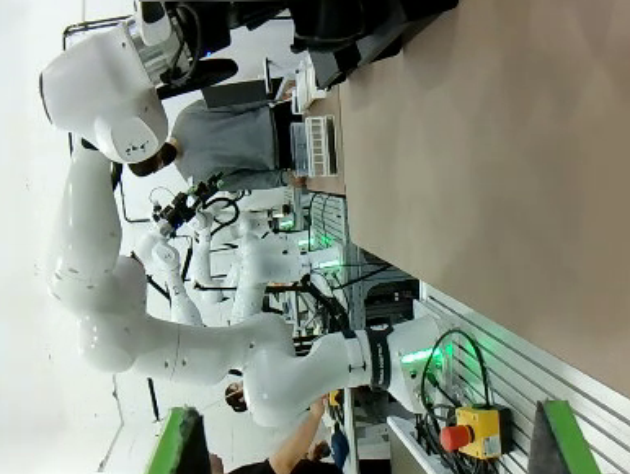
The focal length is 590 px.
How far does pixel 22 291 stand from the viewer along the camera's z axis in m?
4.427

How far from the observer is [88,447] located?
438.7 cm

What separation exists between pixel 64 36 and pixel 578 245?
4706 millimetres

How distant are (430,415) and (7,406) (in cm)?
448.8

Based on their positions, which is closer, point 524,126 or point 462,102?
point 524,126

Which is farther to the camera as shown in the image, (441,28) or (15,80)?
(15,80)

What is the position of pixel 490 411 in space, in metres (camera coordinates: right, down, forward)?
(0.265, 0.264, 0.843)

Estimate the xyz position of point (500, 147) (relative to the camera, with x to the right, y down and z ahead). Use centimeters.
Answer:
(17.3, -8.4, 53.1)

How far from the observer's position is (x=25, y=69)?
4.429 m

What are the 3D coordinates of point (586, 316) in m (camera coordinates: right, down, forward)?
(0.201, 0.058, 0.404)

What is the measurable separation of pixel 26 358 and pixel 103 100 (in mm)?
4506

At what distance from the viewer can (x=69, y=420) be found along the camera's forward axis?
4.484 meters

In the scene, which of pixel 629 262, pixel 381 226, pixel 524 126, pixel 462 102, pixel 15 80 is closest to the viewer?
pixel 629 262

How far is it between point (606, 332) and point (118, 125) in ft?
1.781

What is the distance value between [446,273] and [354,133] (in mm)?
526

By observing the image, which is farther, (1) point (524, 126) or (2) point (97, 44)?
(2) point (97, 44)

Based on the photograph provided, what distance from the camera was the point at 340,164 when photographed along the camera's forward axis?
220.5cm

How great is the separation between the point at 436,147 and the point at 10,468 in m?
4.922

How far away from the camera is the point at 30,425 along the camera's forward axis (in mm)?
4427

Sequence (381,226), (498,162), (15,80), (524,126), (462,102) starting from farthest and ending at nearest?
(15,80)
(381,226)
(462,102)
(498,162)
(524,126)

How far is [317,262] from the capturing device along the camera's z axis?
8.207 feet

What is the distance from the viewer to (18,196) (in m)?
4.418

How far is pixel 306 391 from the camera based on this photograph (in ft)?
3.488
